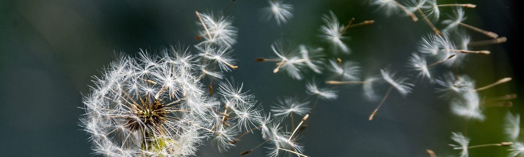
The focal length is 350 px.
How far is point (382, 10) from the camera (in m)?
0.113
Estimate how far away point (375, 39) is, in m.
0.113
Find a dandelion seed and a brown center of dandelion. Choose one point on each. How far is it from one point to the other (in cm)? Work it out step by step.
Dandelion seed: pixel (459, 21), depth ≈ 11.3 cm
Brown center of dandelion: pixel (146, 114), depth ≈ 9.4 cm
Offset in the image plane ≈ 9.8 cm
Depth offset = 11.3 - 9.4 = 1.9 cm
Straight-line distance = √(offset in the image plane² + depth offset²) = √(9.8² + 1.9²) = 10.0 cm
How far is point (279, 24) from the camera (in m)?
0.112
